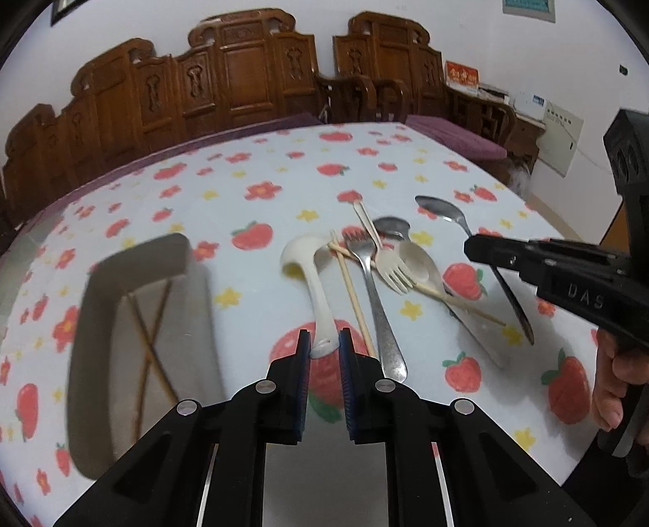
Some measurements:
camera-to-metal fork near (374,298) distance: 22.4 cm
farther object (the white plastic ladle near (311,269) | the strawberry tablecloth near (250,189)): The strawberry tablecloth
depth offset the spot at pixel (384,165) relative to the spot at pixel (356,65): -62.5 cm
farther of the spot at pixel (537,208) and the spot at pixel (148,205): The spot at pixel (537,208)
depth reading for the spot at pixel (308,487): 11.8 cm
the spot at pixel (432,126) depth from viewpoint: 101.7 cm
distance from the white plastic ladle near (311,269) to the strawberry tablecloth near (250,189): 21.1 cm
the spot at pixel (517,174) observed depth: 125.2 cm
